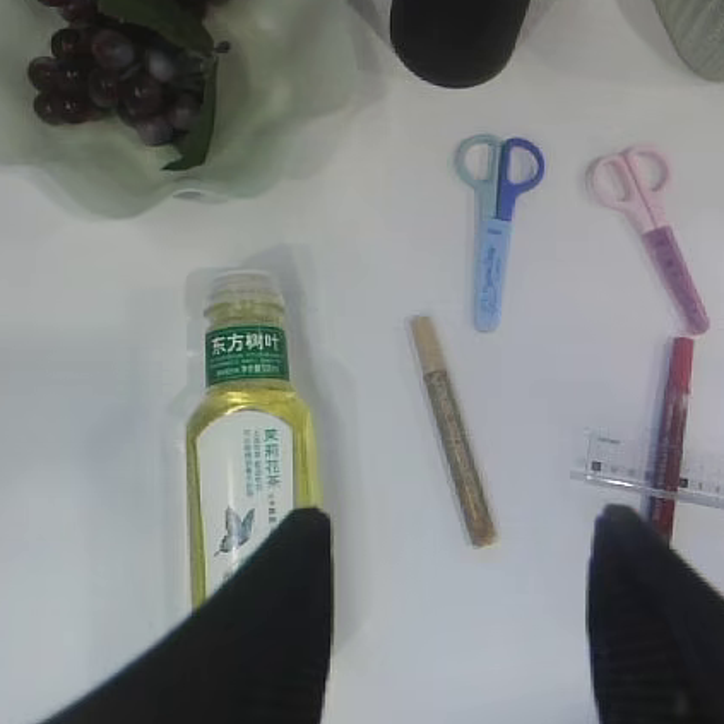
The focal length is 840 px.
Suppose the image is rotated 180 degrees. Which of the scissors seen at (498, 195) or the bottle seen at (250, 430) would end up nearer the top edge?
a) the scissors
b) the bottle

b)

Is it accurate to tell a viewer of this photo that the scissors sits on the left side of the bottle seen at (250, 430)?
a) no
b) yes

a)

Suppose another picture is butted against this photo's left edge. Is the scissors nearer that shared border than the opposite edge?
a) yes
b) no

b)

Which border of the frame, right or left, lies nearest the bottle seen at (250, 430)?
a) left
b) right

a)

